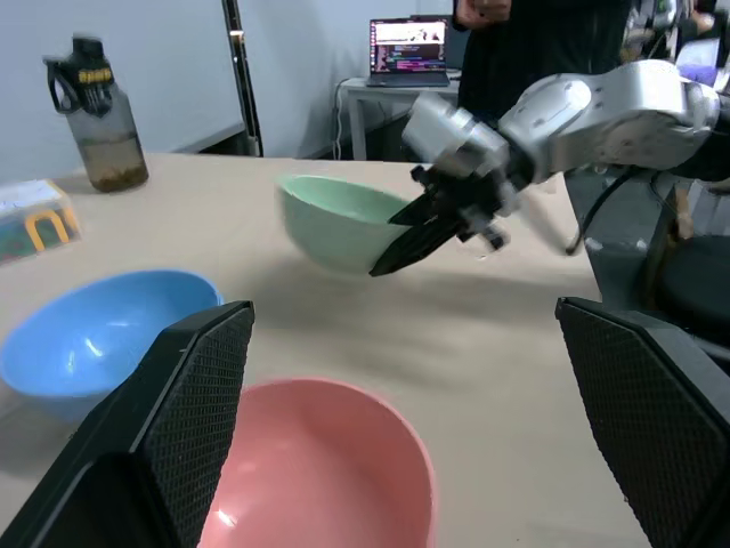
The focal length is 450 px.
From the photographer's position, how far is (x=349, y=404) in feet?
0.792

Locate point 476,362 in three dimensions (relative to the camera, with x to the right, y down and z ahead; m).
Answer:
(0.078, 0.060, 0.316)

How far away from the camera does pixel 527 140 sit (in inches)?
12.04

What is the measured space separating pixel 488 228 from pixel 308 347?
158 millimetres

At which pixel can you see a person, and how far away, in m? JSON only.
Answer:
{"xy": [546, 47], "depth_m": 0.929}

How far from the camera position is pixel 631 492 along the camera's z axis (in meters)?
0.075

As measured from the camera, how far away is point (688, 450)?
6.3 cm

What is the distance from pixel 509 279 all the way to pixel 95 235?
47.6 cm

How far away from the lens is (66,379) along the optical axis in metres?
0.305

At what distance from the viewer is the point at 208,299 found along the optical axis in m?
0.325

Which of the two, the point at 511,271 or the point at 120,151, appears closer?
the point at 511,271

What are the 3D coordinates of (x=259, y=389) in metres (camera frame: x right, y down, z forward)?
(-0.057, 0.061, 0.242)

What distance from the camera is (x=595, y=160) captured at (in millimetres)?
319

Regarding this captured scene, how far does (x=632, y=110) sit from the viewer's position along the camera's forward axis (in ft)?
0.928

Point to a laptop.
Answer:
(408, 51)

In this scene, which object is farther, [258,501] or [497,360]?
[497,360]

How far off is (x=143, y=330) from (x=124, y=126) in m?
0.422

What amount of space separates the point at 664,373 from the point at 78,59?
0.702m

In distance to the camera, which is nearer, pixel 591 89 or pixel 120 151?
pixel 591 89
